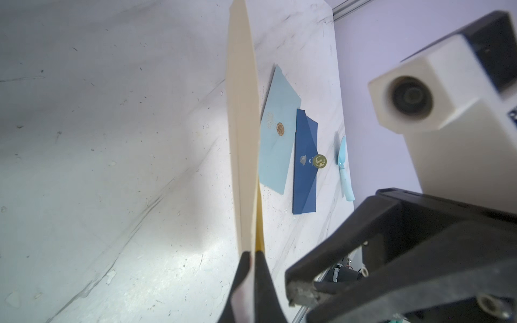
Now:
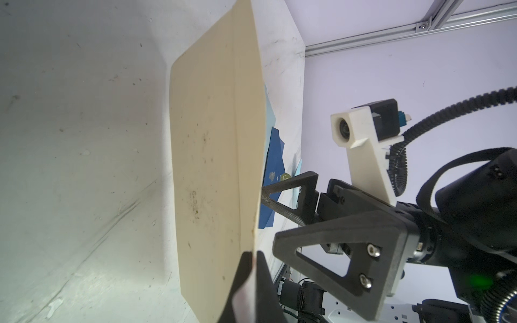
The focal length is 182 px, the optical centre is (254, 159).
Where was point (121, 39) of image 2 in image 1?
[124, 69]
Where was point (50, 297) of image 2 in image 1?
[106, 269]
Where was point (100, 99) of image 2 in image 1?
[116, 120]
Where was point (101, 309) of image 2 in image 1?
[146, 280]
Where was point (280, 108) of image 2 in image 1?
[305, 87]
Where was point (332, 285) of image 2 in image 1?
moved
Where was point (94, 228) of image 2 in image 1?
[129, 219]
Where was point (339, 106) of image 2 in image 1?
[386, 65]
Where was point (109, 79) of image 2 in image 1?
[120, 103]
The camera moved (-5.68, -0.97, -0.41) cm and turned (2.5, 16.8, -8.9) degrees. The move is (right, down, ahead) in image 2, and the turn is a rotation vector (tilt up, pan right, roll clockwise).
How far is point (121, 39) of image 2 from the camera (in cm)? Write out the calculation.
In image 1: (124, 69)
Lens distortion: small, but non-square pixels can throw off triangulation
Depth by eye ≈ 14.7 cm
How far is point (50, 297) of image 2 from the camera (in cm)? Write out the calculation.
In image 1: (106, 269)
Lens distortion: small, but non-square pixels can throw off triangulation
Depth by eye ≈ 12.0 cm
